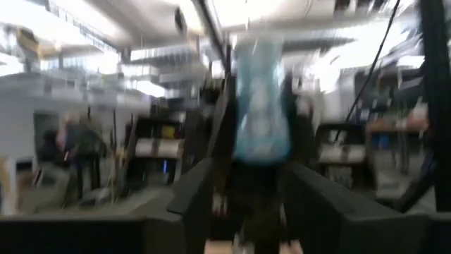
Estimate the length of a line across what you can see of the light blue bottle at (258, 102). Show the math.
True size ≈ 2.1 cm
Edge pixels: (237, 102), (283, 103)
Size in pixels = √((283 − 237)² + (103 − 102)²) = 46 px
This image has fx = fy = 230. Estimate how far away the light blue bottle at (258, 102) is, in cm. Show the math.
Depth = focal length × true size / size in pixels = 230 × 2.1 / 46 = 10.5 cm
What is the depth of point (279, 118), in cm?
10.5
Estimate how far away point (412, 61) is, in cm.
402.8
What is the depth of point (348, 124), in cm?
18.5
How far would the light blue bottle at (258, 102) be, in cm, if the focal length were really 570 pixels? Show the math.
Depth = focal length × true size / size in pixels = 570 × 2.1 / 46 = 26.0 cm
